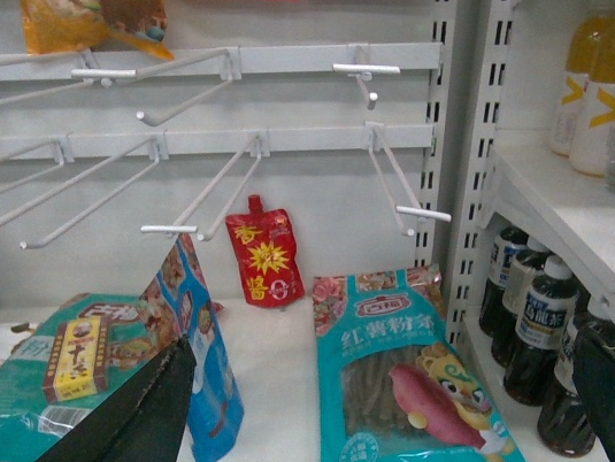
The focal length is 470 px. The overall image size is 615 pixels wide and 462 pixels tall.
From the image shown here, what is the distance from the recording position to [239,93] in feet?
1.978

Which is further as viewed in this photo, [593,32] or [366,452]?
[593,32]

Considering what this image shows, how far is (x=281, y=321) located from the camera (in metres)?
0.695

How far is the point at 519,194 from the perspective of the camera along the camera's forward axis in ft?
1.725

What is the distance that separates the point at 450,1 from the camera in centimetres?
56.7

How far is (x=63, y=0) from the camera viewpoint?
519 mm

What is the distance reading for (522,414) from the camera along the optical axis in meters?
0.575

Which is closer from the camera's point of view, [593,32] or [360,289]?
[593,32]

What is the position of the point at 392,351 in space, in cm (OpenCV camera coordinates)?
(10.4, 14.8, 55.5)

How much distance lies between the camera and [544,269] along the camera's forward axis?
0.532 m

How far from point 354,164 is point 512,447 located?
0.402 meters

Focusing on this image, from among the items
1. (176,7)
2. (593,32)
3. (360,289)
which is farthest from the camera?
(360,289)

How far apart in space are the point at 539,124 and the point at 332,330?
40.3 centimetres

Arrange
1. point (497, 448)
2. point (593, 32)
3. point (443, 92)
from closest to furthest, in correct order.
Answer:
point (497, 448) < point (593, 32) < point (443, 92)

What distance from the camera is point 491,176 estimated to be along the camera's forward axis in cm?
62.7

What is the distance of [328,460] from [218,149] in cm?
39.8

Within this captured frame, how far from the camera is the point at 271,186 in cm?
67.0

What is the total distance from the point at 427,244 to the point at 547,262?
21.7cm

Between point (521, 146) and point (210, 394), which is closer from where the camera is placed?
point (210, 394)

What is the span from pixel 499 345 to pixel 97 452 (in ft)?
2.216

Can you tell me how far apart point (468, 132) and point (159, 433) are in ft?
2.102

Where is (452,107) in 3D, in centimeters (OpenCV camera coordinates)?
(20.0, -17.1, 63.7)

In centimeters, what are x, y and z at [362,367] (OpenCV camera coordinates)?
(6.6, 16.5, 54.9)
